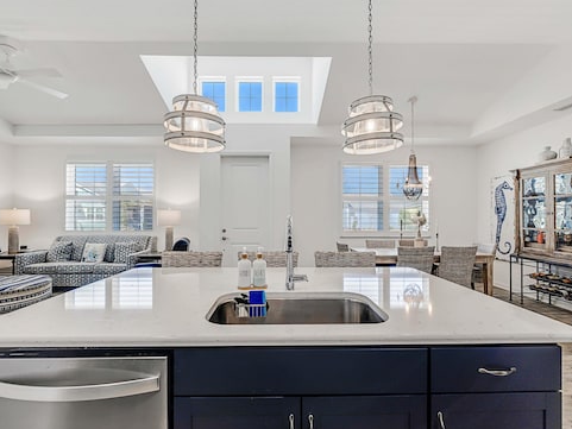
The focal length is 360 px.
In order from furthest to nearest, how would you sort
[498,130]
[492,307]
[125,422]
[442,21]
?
[498,130] → [442,21] → [492,307] → [125,422]

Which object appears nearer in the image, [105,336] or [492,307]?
[105,336]

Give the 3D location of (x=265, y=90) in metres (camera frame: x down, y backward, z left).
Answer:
(-2.06, -5.99, 0.34)

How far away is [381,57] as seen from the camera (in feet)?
13.5

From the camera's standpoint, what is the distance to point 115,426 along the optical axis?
1.12 m

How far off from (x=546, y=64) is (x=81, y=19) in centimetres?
485

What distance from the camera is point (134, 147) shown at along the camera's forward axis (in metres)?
6.51

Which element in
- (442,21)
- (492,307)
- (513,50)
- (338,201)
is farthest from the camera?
(338,201)

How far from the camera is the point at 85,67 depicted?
177 inches

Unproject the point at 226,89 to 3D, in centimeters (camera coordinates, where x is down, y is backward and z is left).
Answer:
(-210, -603, 100)

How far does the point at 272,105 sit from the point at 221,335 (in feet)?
17.5

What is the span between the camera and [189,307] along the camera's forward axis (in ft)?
4.94

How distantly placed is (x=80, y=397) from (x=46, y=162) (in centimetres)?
672

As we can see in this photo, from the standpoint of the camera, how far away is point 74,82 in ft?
15.7

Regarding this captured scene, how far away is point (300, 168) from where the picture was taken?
6.43m

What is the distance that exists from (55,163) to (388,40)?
6001 mm

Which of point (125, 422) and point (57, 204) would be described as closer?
point (125, 422)

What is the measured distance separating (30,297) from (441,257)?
4586 millimetres

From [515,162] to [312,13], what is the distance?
159 inches

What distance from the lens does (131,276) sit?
7.53 feet

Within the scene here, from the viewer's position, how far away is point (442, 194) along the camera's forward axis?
21.2 feet

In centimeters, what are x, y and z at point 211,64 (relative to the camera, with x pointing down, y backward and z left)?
(-251, -601, 126)

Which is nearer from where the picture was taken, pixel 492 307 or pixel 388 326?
pixel 388 326
